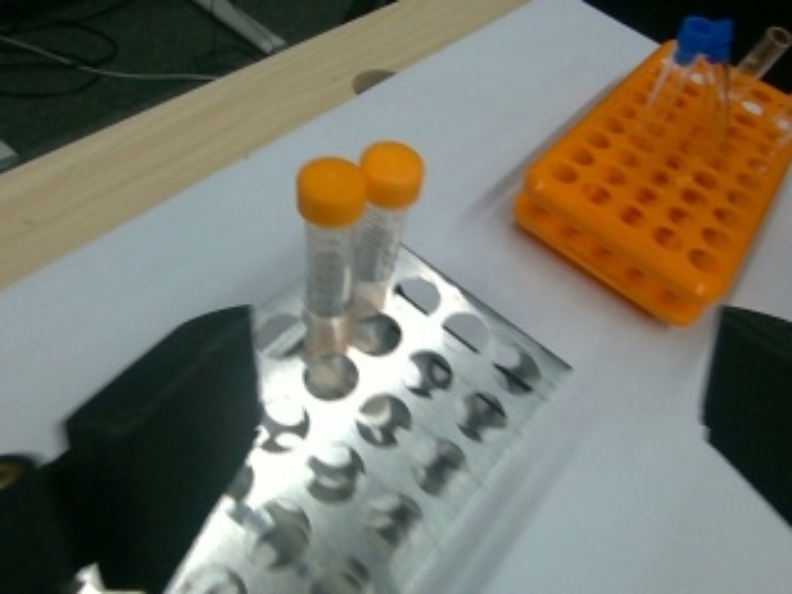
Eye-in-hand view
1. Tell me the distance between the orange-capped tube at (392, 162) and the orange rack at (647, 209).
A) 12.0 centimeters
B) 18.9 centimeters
B
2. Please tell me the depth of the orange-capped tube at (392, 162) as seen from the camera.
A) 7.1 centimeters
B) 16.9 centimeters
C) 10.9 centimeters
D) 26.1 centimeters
B
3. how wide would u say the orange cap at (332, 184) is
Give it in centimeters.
1.9 centimeters
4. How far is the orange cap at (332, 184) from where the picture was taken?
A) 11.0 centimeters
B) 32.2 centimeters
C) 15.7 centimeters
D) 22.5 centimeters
C
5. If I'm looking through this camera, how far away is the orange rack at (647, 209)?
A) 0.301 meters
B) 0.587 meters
A
